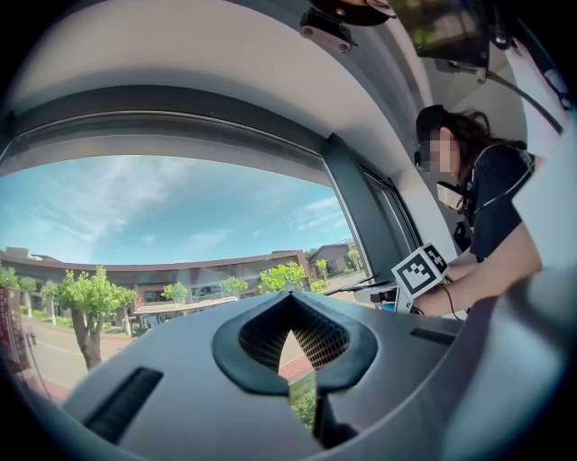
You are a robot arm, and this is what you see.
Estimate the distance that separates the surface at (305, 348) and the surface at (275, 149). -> 59.8 centimetres
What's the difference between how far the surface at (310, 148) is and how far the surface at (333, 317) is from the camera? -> 51.5 centimetres
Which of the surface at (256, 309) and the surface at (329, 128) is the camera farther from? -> the surface at (329, 128)
